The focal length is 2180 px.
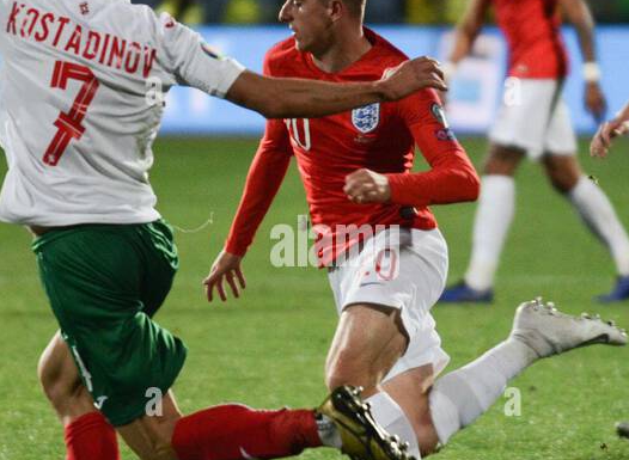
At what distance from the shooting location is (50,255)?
222 inches

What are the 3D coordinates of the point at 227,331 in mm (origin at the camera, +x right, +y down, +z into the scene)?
(-442, 518, 11079)

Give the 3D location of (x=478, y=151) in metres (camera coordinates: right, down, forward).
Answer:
(1.54, -0.74, 20.46)

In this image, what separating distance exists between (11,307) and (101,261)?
6.54 meters

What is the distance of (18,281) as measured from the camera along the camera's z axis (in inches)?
520

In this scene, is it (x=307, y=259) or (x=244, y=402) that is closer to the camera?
(x=244, y=402)

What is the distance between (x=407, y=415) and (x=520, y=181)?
14.4 metres

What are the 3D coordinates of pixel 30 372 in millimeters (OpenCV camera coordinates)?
(-1281, 642, 9809)

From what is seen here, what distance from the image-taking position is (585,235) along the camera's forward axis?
15.5m

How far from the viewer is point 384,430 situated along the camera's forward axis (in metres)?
5.62

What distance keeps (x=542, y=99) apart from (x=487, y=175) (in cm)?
55

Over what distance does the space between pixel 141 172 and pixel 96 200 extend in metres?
0.19

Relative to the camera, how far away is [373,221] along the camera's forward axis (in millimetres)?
6241

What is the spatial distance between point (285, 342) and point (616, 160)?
10.5 metres

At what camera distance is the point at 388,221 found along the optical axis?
624 centimetres

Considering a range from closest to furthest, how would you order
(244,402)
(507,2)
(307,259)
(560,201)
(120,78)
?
(120,78) → (244,402) → (507,2) → (307,259) → (560,201)

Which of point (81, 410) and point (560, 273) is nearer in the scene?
point (81, 410)

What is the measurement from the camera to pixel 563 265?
13.6 meters

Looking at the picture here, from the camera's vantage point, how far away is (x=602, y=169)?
64.4 feet

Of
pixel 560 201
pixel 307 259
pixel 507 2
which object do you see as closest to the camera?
pixel 507 2

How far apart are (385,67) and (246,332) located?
5045 mm

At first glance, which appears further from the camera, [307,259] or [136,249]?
[307,259]

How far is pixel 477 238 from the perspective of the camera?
1191cm
